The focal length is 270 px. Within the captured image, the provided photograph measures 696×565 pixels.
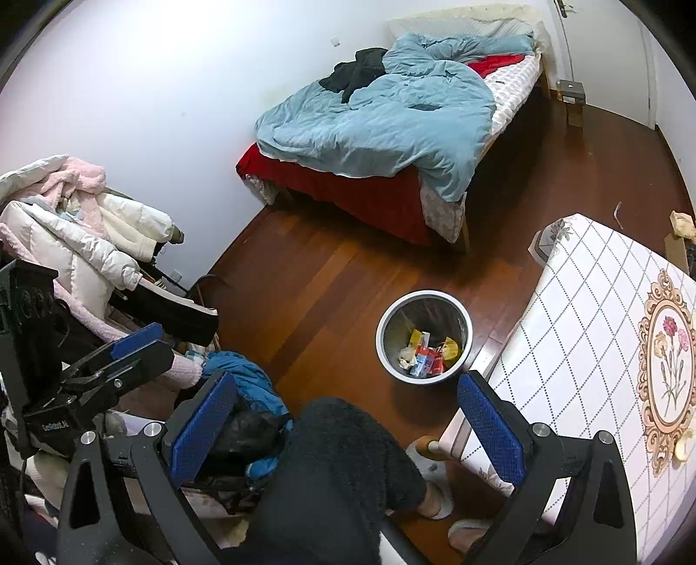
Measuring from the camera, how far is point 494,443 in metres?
0.071

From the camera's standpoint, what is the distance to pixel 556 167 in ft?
3.252

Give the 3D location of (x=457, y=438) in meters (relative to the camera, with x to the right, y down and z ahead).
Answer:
(0.173, 0.224, 0.350)

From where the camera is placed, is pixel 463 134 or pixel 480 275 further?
pixel 480 275

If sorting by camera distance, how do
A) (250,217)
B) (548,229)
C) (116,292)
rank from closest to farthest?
(548,229) → (116,292) → (250,217)

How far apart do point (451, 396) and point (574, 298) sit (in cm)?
53.2

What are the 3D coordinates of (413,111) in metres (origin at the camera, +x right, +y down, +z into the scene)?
(0.227, -0.619, 0.731)

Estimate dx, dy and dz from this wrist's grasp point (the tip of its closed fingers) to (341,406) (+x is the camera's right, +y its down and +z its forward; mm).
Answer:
(-9, 166, 331)

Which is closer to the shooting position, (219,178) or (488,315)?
(488,315)

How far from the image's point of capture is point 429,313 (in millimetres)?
745

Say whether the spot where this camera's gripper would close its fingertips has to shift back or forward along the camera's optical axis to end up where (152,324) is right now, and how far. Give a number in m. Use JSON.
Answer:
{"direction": "forward", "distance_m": 0.074}

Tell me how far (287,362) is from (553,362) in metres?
1.018

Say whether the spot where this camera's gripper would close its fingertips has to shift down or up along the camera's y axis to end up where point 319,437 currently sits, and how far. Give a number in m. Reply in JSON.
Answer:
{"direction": "down", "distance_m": 0.199}

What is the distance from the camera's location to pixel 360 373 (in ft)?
3.157

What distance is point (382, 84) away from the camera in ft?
3.591

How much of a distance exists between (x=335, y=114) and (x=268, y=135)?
0.440 m

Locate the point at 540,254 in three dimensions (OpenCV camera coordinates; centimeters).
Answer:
(52.8, -11.2, 58.4)

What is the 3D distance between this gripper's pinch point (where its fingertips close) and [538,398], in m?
0.376

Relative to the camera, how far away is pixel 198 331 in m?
0.986

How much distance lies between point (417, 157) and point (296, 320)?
87.5cm

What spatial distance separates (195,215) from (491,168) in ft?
6.173

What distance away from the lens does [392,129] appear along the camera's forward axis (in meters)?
0.703

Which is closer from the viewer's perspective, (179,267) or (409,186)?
(409,186)

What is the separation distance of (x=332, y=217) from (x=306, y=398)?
3.310 ft

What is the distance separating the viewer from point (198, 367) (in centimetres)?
77.9

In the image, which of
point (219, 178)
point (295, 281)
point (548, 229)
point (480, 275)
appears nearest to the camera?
point (548, 229)

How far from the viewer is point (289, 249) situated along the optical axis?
5.094 feet
